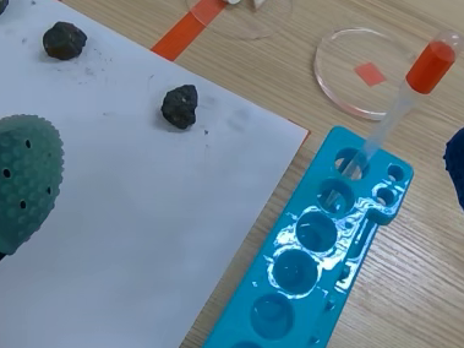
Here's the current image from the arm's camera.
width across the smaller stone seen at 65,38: 1.0 inches
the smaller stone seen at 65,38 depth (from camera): 12.7 inches
